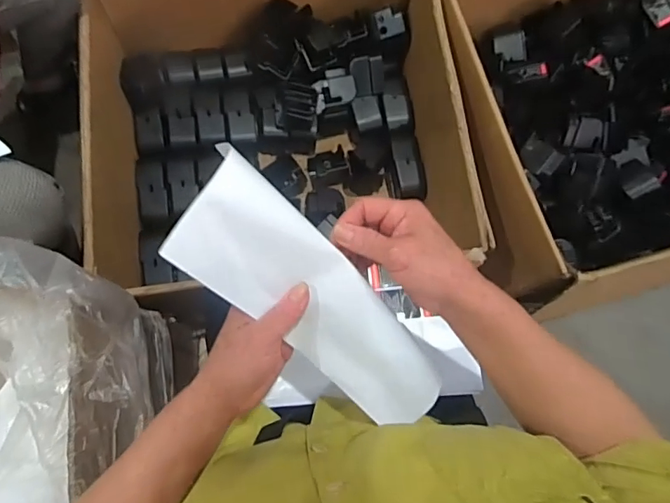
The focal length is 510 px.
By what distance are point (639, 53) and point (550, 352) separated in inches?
36.86

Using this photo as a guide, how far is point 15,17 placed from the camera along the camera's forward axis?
2.375 feet

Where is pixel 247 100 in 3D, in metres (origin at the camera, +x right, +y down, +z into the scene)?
(-0.178, -0.306, 1.011)

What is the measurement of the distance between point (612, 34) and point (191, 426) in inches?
44.25

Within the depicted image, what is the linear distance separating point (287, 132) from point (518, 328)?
0.729 m

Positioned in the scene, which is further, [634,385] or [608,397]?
[634,385]

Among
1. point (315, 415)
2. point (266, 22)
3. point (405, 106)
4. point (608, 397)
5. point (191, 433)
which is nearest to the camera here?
point (191, 433)

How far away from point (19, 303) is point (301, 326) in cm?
25.5

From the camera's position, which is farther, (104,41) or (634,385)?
(634,385)

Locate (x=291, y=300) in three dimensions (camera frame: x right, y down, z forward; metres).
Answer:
(-0.033, 0.036, 0.375)

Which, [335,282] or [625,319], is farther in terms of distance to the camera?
[625,319]

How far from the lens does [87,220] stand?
71.6 cm

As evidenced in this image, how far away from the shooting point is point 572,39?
1057 millimetres

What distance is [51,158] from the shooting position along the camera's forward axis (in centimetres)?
104.2

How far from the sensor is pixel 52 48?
948 millimetres

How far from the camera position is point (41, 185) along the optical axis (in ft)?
2.039

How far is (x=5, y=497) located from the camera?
0.450 meters

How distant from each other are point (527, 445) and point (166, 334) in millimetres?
477

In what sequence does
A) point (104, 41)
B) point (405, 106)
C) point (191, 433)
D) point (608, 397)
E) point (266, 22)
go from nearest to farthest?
point (191, 433)
point (608, 397)
point (104, 41)
point (266, 22)
point (405, 106)

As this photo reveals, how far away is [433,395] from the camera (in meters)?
0.436

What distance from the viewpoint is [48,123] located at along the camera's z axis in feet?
3.442

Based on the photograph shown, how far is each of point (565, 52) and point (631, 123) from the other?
0.198 metres

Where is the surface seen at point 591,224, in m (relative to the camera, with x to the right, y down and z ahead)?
(0.444, -0.047, 0.911)
